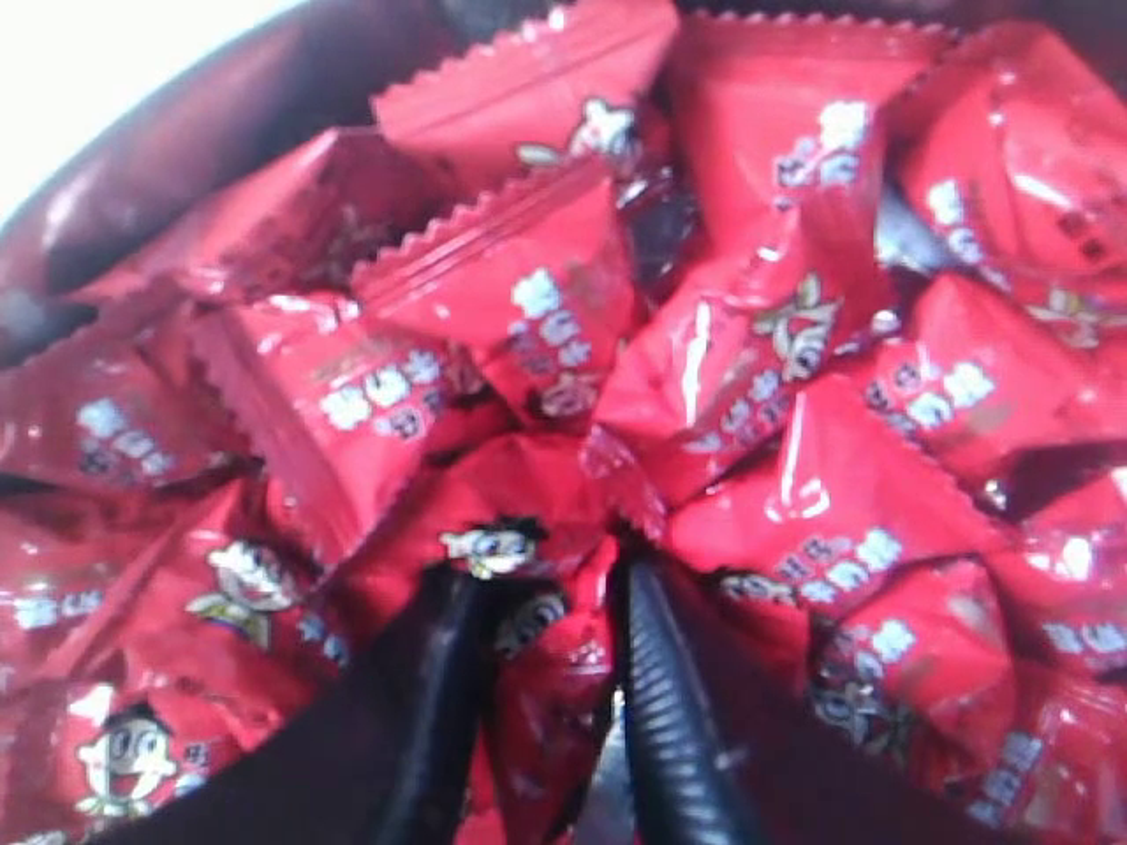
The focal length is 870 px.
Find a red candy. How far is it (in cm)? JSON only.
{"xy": [553, 92], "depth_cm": 8.7}
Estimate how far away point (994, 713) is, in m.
0.105
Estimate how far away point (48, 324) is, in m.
0.099
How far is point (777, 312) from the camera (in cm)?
9.6
